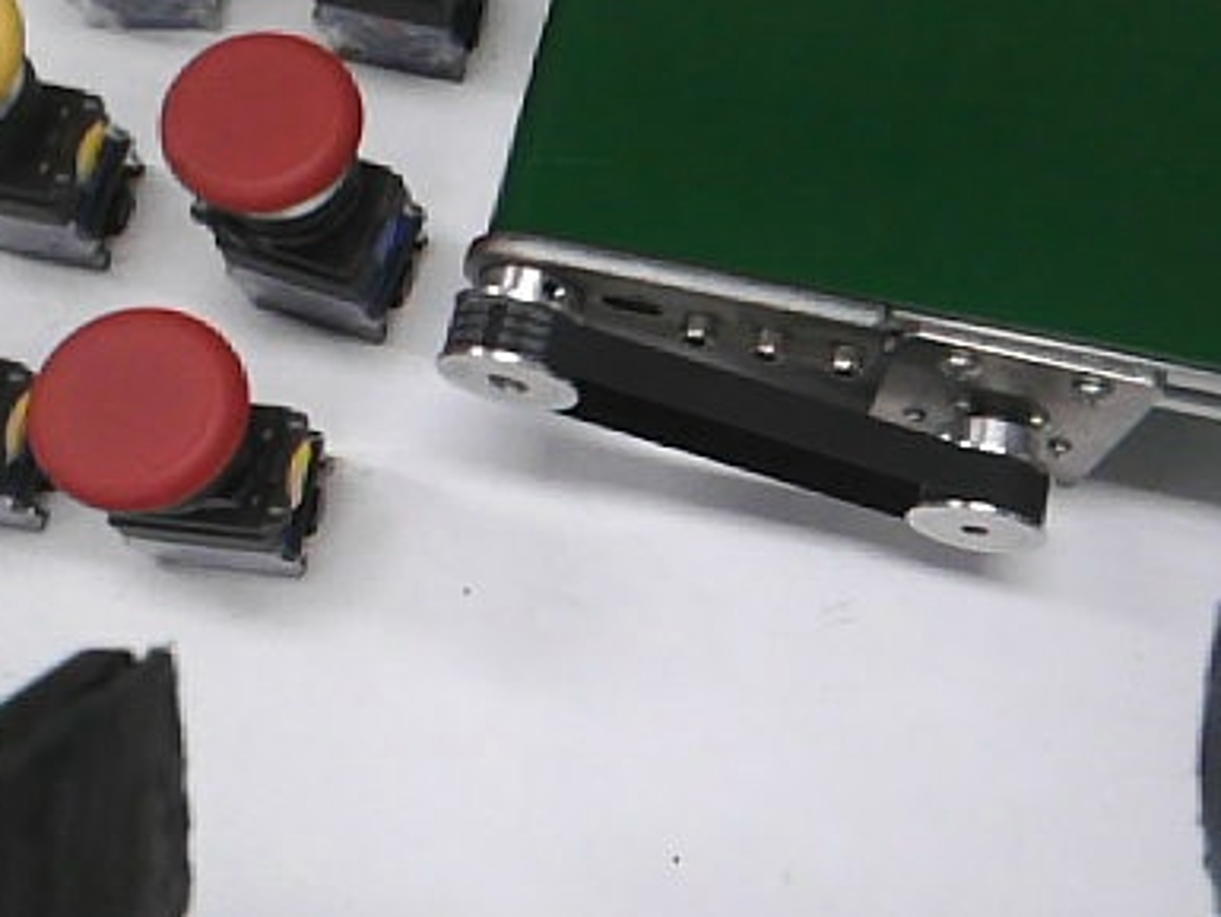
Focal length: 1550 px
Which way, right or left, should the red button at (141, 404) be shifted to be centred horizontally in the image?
right
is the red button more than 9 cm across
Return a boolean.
false
